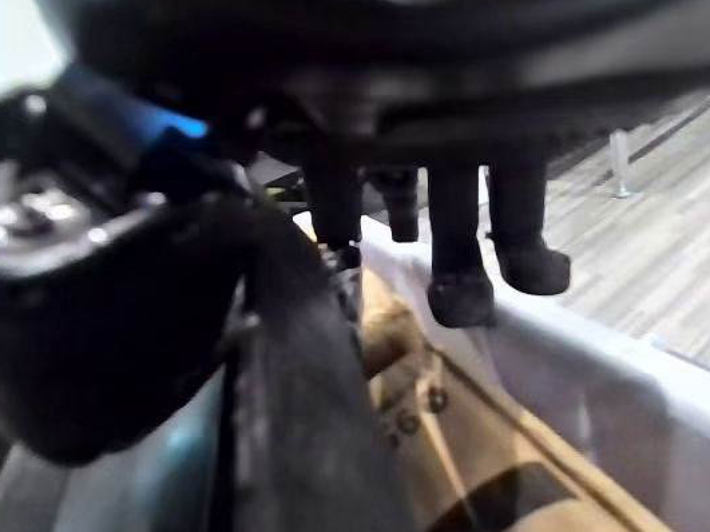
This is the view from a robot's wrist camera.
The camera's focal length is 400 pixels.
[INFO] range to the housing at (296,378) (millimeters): 48
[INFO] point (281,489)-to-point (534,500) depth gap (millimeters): 40
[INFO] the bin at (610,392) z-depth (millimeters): 96
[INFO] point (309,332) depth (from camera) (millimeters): 53
